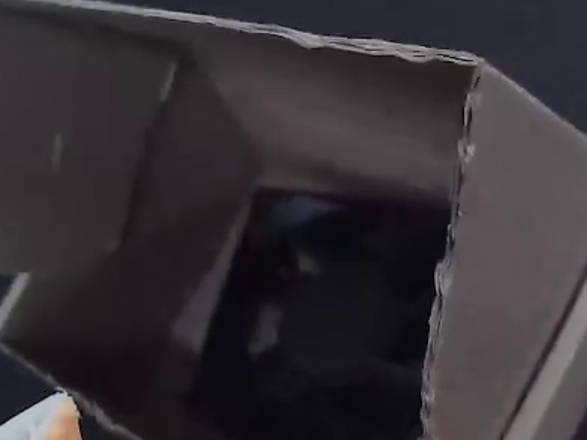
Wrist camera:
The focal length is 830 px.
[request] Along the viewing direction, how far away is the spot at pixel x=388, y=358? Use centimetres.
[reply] 28.4cm
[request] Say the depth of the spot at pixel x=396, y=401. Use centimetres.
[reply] 28.4cm
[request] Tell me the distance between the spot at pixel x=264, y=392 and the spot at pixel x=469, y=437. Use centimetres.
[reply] 13.9cm
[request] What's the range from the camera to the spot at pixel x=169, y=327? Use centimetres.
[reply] 33.9cm
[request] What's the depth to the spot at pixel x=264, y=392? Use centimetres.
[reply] 30.8cm
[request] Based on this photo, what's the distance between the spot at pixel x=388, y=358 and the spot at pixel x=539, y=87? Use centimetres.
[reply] 14.1cm
